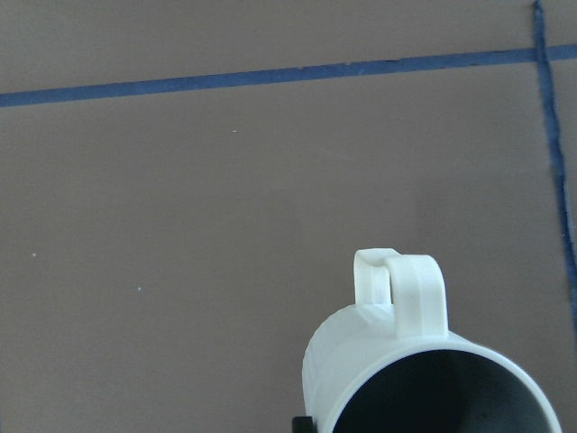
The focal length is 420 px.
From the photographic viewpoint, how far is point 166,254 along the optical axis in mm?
291

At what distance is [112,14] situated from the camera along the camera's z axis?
0.302m

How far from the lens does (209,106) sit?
0.296m

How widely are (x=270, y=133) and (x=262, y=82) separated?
0.122ft

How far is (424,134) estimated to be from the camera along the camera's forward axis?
0.288 meters

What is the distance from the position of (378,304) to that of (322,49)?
17.9cm

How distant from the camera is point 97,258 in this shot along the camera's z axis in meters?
0.293

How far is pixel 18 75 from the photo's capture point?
0.303 meters

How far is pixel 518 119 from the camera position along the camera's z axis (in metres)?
0.285

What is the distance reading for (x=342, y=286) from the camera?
0.284m

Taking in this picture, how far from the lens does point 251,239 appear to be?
0.947 feet

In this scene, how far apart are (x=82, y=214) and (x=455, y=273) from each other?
26.0 centimetres

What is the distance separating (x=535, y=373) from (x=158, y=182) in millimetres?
285

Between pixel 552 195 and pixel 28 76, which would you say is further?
pixel 28 76

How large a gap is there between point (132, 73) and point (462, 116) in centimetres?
23.3

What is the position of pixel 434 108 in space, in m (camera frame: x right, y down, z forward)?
(0.100, -0.076, 0.288)

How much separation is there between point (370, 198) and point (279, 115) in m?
0.086

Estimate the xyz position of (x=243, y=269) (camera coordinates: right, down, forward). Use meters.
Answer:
(-0.031, 0.034, 0.287)

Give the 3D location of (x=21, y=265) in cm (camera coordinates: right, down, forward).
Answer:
(-18.9, 3.3, 29.5)
